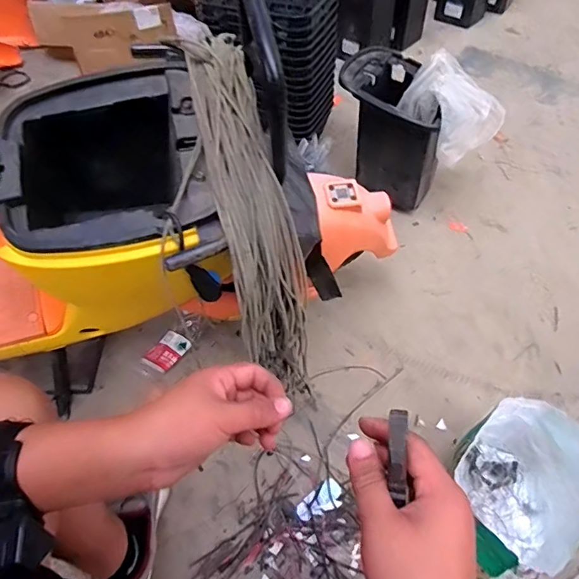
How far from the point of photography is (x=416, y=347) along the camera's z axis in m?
1.081

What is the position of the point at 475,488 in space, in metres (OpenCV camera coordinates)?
(0.344, 0.369, 0.867)

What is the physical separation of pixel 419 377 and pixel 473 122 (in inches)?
24.65

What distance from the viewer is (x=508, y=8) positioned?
2241 mm

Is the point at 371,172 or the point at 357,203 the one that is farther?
the point at 371,172

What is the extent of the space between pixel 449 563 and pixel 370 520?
0.162ft

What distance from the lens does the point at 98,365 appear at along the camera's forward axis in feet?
3.524

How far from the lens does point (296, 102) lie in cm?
127.8

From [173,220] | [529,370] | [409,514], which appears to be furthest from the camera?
[529,370]

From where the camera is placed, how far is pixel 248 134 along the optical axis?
1.872 ft

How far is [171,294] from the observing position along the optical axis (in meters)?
0.776

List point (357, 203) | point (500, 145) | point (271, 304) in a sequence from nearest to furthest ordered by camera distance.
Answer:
point (271, 304) → point (357, 203) → point (500, 145)

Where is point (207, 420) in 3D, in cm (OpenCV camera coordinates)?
(-6.0, 9.7, 34.5)

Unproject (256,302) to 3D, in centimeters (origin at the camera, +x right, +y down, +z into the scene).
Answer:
(-4.2, 1.7, 60.6)

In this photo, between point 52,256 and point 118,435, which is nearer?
point 118,435

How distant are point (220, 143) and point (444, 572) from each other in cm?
48.6

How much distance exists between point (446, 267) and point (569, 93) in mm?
1093

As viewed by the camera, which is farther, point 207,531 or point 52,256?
point 207,531

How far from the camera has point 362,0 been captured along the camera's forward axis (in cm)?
176.1

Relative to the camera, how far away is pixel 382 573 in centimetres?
27.9

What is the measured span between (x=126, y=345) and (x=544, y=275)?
1052mm

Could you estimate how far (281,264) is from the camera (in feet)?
2.000

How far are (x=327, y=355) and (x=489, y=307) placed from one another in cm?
41.5
